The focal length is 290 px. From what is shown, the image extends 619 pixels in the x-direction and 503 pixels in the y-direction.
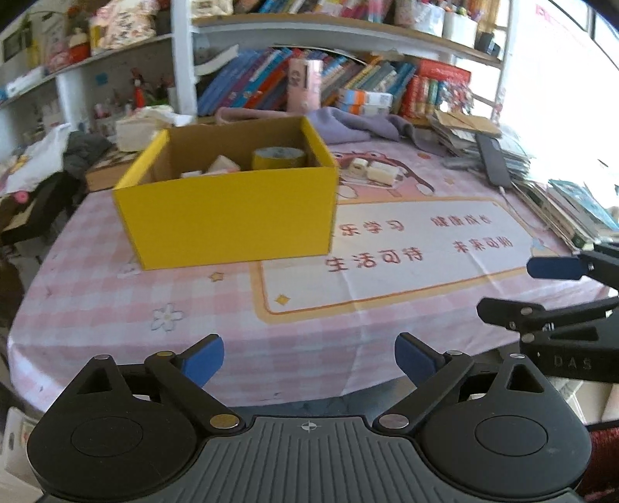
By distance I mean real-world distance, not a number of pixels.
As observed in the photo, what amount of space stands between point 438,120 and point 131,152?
0.748m

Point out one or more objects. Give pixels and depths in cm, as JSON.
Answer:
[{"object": "yellow tape roll", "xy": [278, 156], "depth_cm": 42.3}, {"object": "pink checked tablecloth", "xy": [116, 301], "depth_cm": 28.0}, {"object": "yellow cardboard box", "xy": [227, 216], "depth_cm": 28.8}]

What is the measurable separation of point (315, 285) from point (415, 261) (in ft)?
0.451

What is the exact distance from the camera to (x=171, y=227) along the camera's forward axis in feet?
0.926

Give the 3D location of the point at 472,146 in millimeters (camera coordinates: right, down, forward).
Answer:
(408, -303, 597)

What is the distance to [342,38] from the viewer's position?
27.89 inches

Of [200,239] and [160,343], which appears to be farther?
[200,239]

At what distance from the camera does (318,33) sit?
0.688 m

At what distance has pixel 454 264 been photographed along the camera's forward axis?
356 millimetres

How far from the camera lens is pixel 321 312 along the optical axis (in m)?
0.292

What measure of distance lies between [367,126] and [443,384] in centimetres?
70.8

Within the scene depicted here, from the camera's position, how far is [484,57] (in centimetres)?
58.2

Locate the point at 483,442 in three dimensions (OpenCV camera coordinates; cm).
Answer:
(3.8, 3.8, 4.6)

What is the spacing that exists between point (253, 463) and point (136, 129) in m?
0.613

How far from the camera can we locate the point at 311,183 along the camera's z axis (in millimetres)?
279

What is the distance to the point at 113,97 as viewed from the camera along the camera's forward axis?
0.670 meters

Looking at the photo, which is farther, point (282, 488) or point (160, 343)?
point (160, 343)

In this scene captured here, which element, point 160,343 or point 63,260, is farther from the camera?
point 63,260
